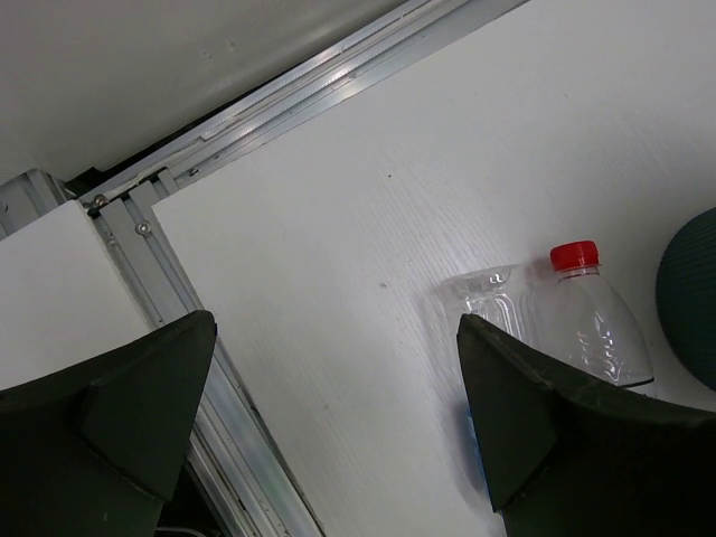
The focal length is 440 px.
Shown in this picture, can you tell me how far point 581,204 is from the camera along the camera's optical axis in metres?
0.359

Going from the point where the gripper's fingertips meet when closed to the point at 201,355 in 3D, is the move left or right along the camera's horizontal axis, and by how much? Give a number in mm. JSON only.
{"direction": "left", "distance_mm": 42}

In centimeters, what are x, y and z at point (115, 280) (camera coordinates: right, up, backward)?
(-18.6, -0.6, -34.7)

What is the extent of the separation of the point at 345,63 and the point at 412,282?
0.209 meters

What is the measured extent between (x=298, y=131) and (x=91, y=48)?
0.156 m

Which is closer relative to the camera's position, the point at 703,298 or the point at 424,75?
the point at 703,298

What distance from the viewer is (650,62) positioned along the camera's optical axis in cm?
37.6

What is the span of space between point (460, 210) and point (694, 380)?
0.735ft

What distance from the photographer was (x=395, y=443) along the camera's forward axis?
1.092ft

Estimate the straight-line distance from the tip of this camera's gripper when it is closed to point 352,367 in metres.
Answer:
0.201

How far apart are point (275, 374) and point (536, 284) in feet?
0.716

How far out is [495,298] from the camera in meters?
0.347

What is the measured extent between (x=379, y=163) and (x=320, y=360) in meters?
0.168

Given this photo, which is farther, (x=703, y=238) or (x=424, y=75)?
(x=424, y=75)

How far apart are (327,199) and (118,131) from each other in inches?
7.78

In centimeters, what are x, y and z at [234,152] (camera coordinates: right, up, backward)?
(-10.0, 10.5, -38.2)

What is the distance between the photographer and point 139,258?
36.6 centimetres

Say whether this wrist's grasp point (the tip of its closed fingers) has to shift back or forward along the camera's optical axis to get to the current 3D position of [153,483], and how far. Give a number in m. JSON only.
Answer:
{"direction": "back", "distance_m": 0.043}

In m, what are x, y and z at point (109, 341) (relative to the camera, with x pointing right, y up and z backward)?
(-0.187, -0.054, -0.339)

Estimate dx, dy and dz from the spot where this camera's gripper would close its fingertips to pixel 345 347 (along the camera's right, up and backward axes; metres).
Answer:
(0.002, -0.042, -0.195)

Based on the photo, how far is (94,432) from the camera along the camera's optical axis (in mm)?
83

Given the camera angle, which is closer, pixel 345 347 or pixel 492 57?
pixel 345 347

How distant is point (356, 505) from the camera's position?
0.326 metres

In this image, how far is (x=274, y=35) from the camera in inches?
15.09

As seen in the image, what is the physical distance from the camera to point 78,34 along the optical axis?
284 mm
